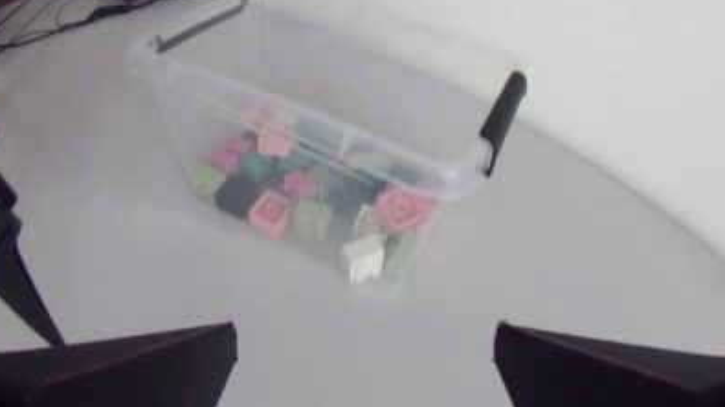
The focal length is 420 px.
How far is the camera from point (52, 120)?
1.609 feet

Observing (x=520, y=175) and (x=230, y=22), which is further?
(x=520, y=175)

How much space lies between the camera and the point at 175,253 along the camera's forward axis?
0.37 m

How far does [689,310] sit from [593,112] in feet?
0.96

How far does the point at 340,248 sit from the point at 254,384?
0.443 ft

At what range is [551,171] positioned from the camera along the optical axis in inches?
20.07

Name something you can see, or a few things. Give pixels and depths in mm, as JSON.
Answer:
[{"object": "container", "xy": [195, 46], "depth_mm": 347}, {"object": "black handle clip", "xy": [503, 105], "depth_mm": 255}]

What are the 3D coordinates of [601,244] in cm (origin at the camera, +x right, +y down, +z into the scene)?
(27.9, 4.5, 43.1)

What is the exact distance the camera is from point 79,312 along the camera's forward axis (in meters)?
0.31

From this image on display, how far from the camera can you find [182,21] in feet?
1.07

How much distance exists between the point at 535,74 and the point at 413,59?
268 mm

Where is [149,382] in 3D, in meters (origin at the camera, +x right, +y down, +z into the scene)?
(-0.037, 0.030, 0.061)

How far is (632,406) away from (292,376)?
29.1cm

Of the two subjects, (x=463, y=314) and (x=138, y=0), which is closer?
(x=463, y=314)

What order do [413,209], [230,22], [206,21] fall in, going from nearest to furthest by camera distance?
[413,209], [206,21], [230,22]

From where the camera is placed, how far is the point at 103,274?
0.34 m

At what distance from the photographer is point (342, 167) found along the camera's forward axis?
10.07 inches

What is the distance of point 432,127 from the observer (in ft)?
1.29
